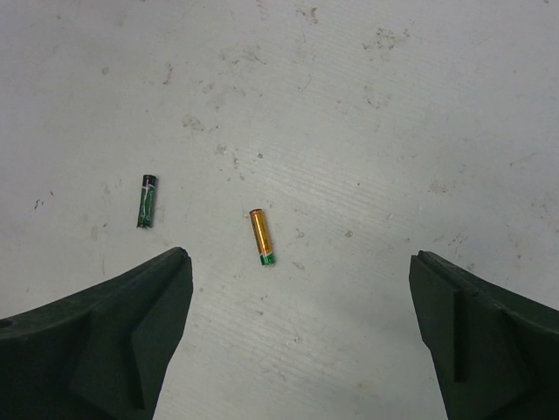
### Is the copper-gold battery at pixel (x=260, y=237) to the right of the fingers?
(A) Yes (B) No
(B)

### Spatially speaking, is the gripper on the right-hand side of the blackish battery at pixel (x=146, y=199)?
(A) Yes (B) No
(A)

### Would the fingertips go beyond being level with the copper-gold battery at pixel (x=260, y=237) if the gripper moved 20 centimetres the way it points?
(A) No (B) Yes
(B)

